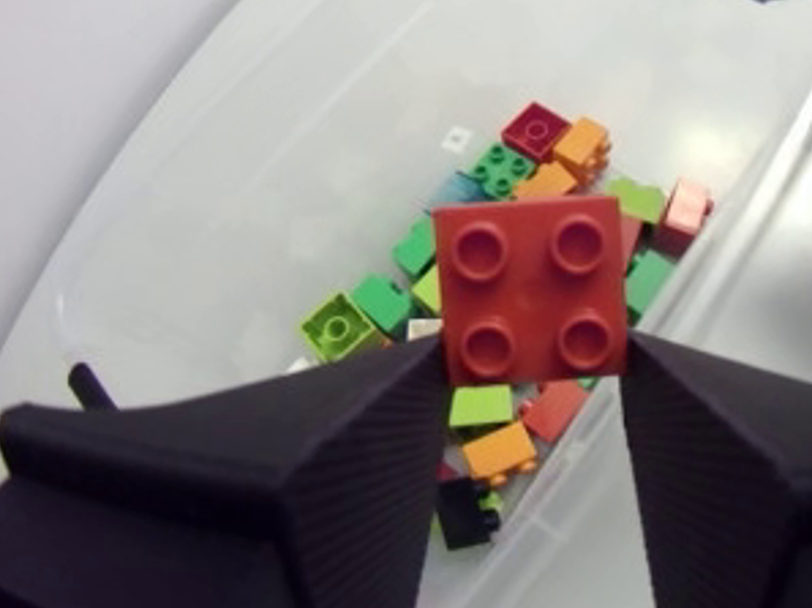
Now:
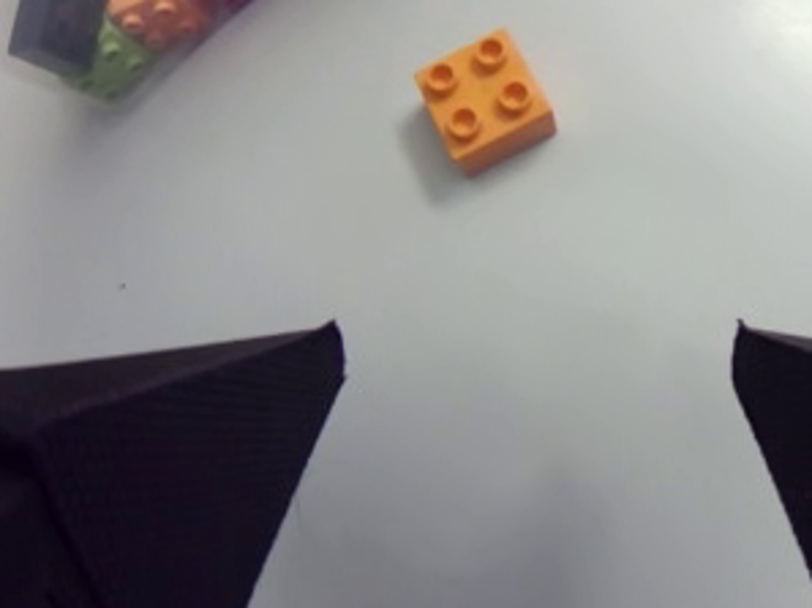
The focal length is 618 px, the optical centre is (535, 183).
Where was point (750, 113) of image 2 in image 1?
out of view
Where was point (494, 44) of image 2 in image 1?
hidden
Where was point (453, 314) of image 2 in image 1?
hidden
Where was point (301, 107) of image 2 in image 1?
hidden
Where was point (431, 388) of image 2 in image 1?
hidden
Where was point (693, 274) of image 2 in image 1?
out of view
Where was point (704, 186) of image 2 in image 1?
out of view
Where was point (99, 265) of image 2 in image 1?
out of view
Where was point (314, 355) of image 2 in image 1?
on the gripper
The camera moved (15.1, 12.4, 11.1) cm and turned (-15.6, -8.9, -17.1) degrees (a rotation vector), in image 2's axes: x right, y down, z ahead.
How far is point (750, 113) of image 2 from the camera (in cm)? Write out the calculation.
Match in image 1: out of view, so can't triangulate
Depth by eye: about 18.5 cm
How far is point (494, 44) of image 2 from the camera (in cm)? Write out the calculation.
Match in image 1: hidden, so can't triangulate
Depth by eye: about 17.8 cm
